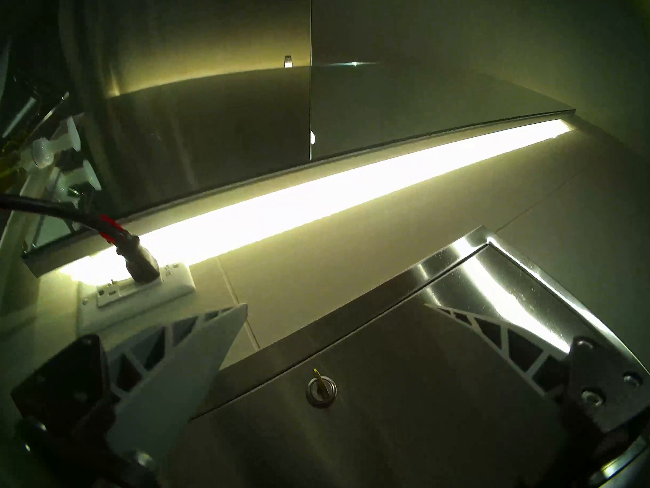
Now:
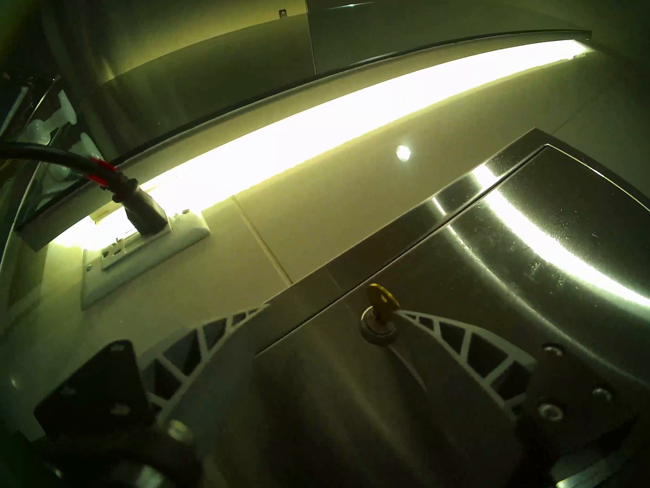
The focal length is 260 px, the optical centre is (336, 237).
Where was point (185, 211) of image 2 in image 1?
[176, 266]
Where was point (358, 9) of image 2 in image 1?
[360, 70]
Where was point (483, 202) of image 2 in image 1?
[423, 292]
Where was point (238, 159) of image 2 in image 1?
[228, 221]
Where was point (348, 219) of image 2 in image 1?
[313, 294]
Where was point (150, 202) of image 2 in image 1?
[147, 256]
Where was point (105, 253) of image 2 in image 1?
[101, 292]
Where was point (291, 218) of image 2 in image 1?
[266, 286]
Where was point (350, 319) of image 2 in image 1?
[301, 385]
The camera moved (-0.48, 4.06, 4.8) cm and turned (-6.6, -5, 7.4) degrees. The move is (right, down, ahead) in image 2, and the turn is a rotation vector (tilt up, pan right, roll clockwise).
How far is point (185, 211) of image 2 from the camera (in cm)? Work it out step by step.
In image 1: (176, 266)
Lens distortion: too large to triangulate
Depth by eye ~ 21.8 cm
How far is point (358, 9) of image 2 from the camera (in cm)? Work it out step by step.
In image 1: (360, 70)
Lens distortion: too large to triangulate
Depth by eye ~ 71.2 cm
